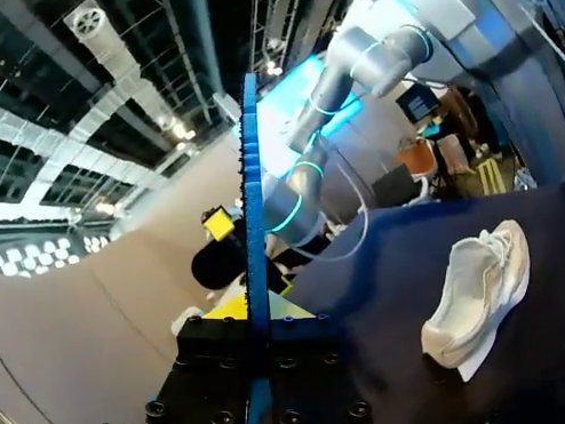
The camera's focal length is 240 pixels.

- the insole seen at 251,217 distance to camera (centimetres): 9
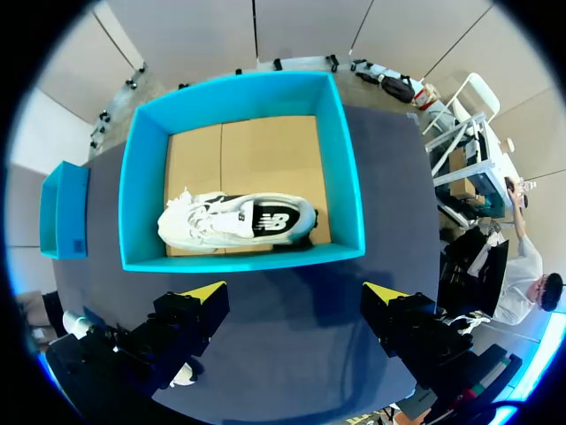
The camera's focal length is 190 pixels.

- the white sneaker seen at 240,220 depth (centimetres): 25
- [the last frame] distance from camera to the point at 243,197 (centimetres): 26
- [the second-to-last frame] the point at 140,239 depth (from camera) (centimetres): 252
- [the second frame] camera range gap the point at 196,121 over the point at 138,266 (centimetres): 13
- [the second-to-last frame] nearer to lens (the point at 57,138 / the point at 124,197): point at 57,138
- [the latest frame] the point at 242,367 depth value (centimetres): 33
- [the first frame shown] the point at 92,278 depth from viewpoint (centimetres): 175
